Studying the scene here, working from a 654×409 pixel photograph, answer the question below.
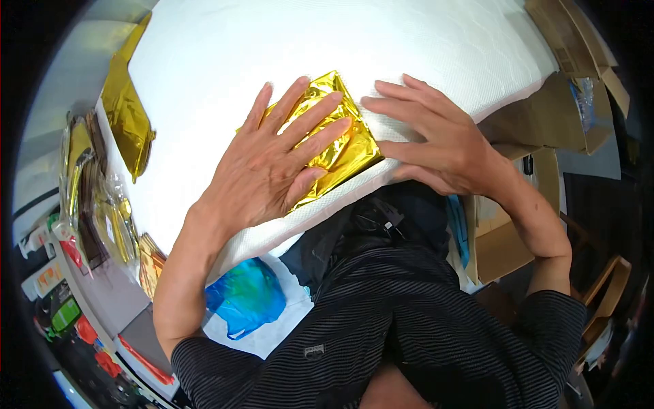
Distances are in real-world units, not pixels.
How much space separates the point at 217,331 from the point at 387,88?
1758mm

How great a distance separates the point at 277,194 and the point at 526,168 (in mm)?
925

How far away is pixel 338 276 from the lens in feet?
1.202

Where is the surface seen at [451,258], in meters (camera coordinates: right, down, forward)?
(0.339, 0.119, 0.528)

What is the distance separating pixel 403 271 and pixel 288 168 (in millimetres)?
241

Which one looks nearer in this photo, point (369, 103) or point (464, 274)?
point (369, 103)

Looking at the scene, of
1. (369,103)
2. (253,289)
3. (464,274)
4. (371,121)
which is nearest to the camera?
(369,103)

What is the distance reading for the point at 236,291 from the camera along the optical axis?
94.5 cm

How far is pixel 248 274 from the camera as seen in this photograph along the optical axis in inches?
38.52

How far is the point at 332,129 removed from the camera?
0.203 meters

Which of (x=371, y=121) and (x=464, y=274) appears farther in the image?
(x=464, y=274)

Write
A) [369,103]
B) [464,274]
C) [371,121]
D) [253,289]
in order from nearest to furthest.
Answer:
1. [369,103]
2. [371,121]
3. [464,274]
4. [253,289]

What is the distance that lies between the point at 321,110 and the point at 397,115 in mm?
76

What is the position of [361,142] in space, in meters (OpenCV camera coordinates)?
(0.028, -0.076, 0.203)

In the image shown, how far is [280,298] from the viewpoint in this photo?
3.491 feet

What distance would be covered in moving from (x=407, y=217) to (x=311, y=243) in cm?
20.9

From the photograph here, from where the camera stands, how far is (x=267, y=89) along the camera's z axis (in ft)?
0.645

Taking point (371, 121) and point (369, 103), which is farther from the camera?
point (371, 121)

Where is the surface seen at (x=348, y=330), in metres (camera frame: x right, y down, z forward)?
(0.018, 0.142, 0.236)

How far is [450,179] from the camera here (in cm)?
18.7

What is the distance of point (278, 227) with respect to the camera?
0.261m

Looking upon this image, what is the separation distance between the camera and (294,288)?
1128 millimetres

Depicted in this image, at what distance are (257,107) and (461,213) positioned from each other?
58.5 centimetres
